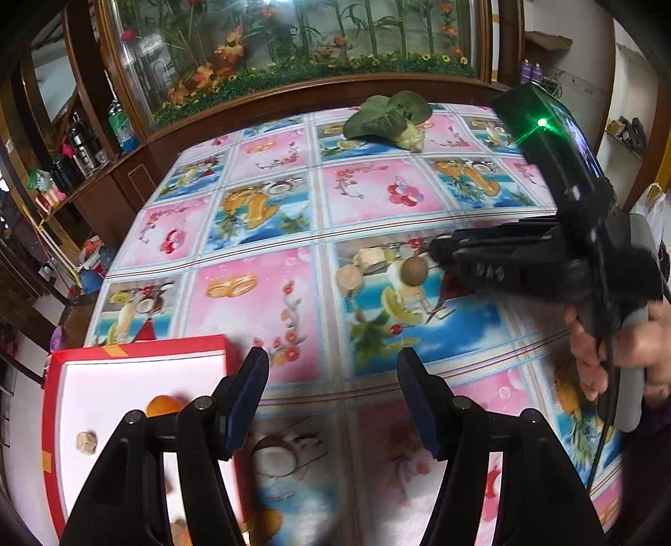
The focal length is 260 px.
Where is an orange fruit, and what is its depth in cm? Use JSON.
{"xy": [161, 405], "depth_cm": 13.5}
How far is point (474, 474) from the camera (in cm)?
4.4
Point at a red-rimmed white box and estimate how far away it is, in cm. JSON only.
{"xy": [139, 370], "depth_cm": 17.4}
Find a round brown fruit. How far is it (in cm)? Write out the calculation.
Location: (414, 271)
Edges: (414, 255), (414, 286)
Span in pixels = 286 - 255 = 31 px
Real span ≈ 2.4 cm
Distance = focal length × real span / span in pixels = 260 × 2.4 / 31 = 20.1 cm
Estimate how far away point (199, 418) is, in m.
0.065
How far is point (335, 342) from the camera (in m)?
0.186
